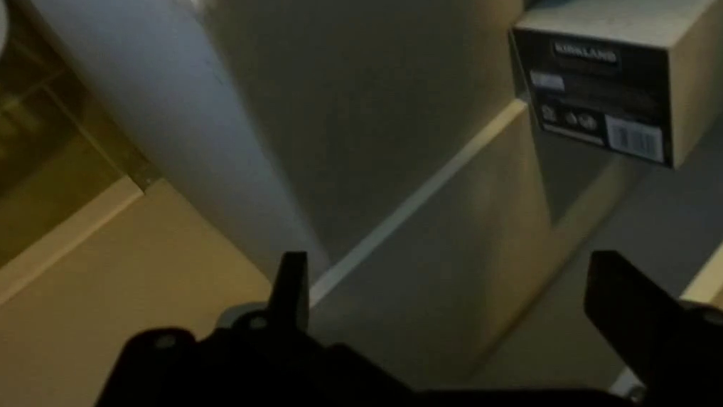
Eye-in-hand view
(1) How far away does the spot at pixel (497, 42) sit from the point where this was shot (cm)? Format: JSON
Solution: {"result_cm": 38.0}
(2) How far away does the spot at pixel (557, 99) sit from the point where this was shot (cm)? Format: JSON
Solution: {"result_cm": 40.1}
(3) How far away does the spot at pixel (238, 57) sit from the point where this was shot (cm)? Format: JSON
Solution: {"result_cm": 24.3}
